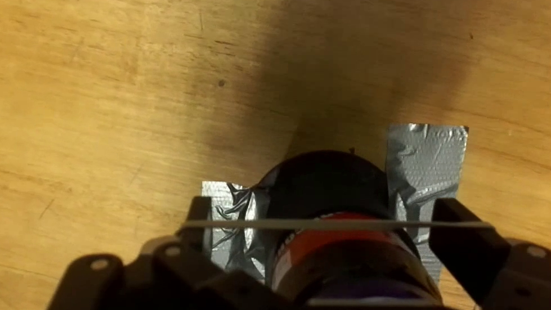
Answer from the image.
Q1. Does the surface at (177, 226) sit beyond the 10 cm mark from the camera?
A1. Yes

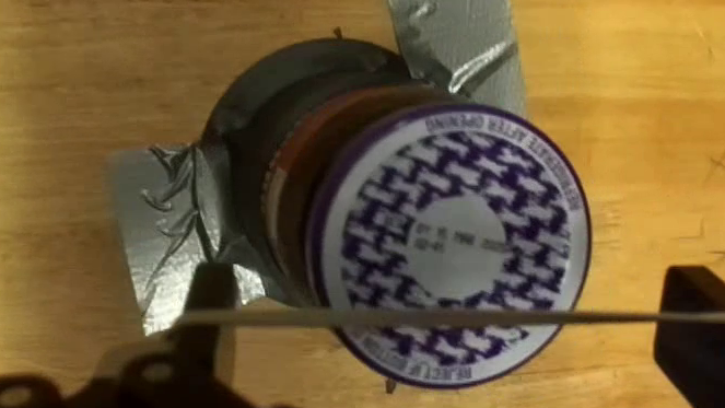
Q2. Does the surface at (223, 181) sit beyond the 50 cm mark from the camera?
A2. No

